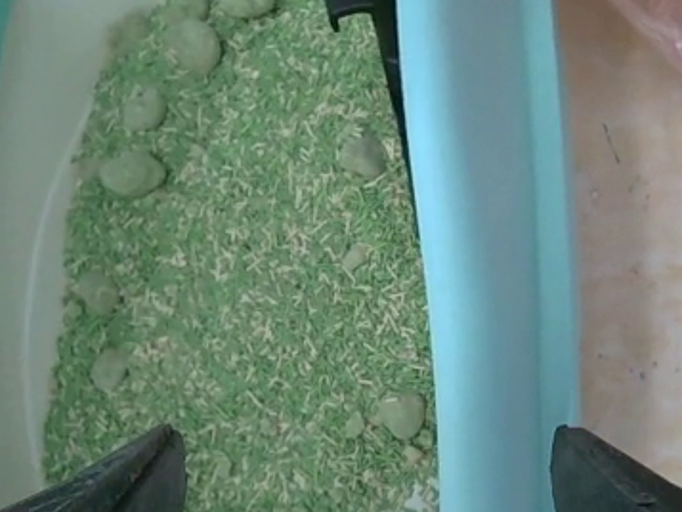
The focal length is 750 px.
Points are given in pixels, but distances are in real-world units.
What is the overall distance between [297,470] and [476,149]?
0.698 ft

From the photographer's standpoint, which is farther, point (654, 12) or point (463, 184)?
point (654, 12)

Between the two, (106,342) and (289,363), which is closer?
(289,363)

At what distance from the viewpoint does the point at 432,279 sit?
247 mm

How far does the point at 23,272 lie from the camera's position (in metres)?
0.461

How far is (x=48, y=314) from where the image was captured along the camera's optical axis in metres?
0.470

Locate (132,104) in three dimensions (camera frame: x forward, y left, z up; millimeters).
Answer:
(498, 132, 96)

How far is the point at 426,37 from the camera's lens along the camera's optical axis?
0.834 feet

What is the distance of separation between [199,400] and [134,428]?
1.79 inches

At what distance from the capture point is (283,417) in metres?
0.404

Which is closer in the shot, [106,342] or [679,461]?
[679,461]

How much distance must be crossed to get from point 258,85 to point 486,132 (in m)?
0.236

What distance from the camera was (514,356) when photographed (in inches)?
9.92

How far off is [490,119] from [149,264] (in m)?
0.264

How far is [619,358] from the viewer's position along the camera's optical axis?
340 mm

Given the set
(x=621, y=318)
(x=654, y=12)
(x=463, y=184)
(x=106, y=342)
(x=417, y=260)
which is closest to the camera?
(x=463, y=184)

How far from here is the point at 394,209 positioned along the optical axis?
1.294 feet

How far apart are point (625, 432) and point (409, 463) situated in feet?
0.345

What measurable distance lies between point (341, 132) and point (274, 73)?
7.5 centimetres

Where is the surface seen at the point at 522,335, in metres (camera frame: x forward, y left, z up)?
(0.258, -0.064, -0.028)

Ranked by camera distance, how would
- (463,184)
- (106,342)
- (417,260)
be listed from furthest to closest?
(106,342) → (417,260) → (463,184)

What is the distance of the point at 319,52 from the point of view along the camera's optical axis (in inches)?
17.85

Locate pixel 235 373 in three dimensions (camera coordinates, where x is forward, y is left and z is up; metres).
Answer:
(0.420, 0.058, -0.066)
